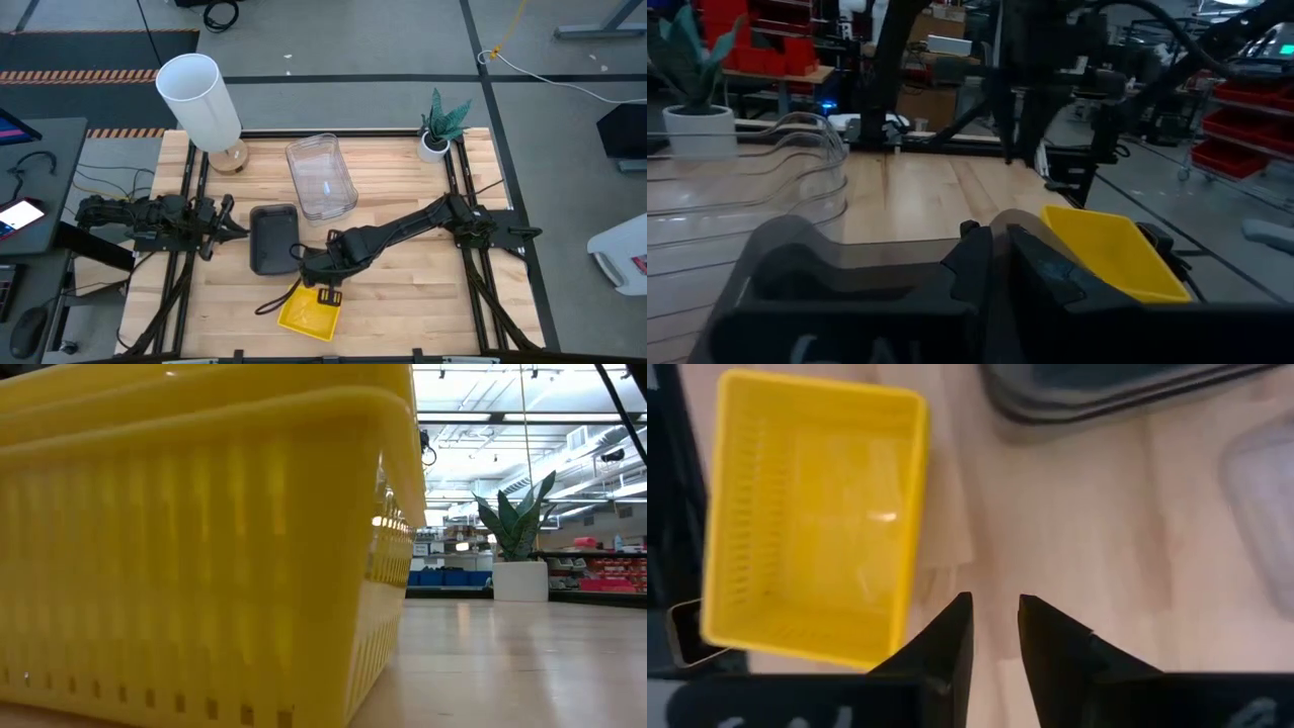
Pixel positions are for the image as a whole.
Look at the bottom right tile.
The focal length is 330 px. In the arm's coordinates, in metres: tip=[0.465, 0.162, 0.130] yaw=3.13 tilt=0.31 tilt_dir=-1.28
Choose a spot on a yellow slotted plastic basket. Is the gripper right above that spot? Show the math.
Yellow slotted plastic basket: pixel (813, 525)
Where the gripper would land: (1000, 561)
Error right in the picture ~ -0.140 m
Error up in the picture ~ 0.026 m
Picture right, in the arm's axes = (cos(yaw), sin(yaw)) = (cos(3.13), sin(3.13)) = (-1.000, 0.012)
Picture up, in the arm's axes = (-sin(yaw), cos(yaw)) = (-0.012, -1.000)
Move = error right * picture right + error up * picture up = -0.140 * (-1.000, 0.012) + 0.026 * (-0.012, -1.000) = (0.140, -0.028) m
Target = tip + move = (0.465, 0.162) + (0.140, -0.028) = (0.605, 0.134) m
Length of the move = sqrt(0.140**2 + (-0.028)**2) = 0.143 m
Lined up (within 0.02 m)? 0.143 >= 0.02, so no
